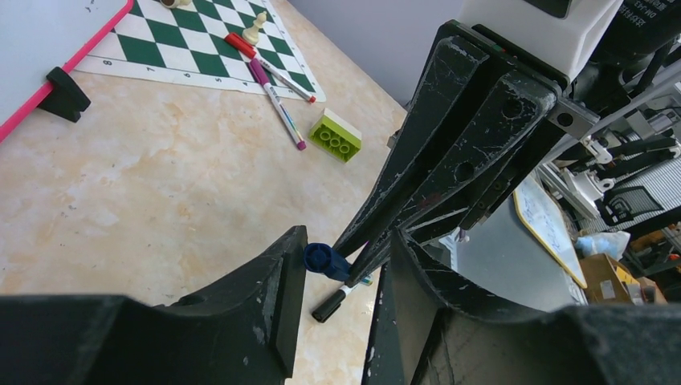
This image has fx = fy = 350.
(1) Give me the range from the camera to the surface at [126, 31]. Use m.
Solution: It's roughly 0.348 meters from the lens.
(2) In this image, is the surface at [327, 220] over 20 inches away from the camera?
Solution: no
